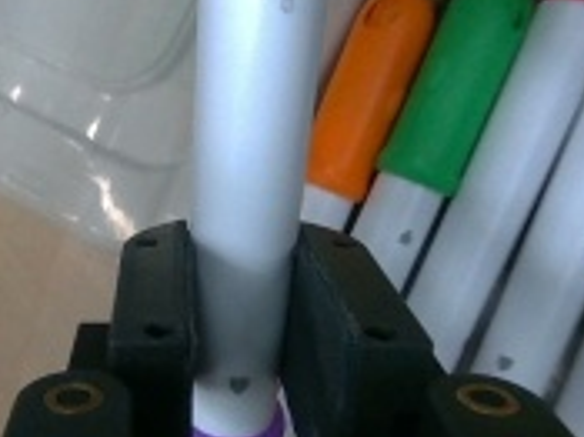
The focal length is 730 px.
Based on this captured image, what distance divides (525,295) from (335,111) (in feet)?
0.18

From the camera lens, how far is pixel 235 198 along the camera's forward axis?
0.09m

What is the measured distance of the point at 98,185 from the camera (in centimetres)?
18.1

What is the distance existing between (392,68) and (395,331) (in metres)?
0.10

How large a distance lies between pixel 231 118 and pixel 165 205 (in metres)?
0.09

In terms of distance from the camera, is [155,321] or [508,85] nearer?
[155,321]

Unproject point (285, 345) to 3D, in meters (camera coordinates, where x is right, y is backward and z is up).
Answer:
(-0.001, -0.103, -0.018)

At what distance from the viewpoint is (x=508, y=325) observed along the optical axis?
15.5 centimetres

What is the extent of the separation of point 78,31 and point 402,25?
7.9 centimetres

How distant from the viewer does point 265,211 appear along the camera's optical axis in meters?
0.09

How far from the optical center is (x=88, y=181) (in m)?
0.18

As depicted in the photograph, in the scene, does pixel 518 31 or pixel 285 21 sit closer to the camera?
pixel 285 21

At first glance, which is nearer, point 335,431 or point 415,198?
point 335,431

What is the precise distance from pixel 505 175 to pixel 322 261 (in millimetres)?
74

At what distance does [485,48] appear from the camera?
0.16m

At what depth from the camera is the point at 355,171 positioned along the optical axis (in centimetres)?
16.2

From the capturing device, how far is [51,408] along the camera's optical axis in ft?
0.22

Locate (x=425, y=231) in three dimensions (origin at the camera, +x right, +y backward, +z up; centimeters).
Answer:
(2.7, -15.9, -0.3)

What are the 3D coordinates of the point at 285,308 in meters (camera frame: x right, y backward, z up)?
(-0.001, -0.103, -0.013)

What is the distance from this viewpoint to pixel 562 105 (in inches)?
6.11

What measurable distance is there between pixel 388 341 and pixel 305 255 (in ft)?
0.08
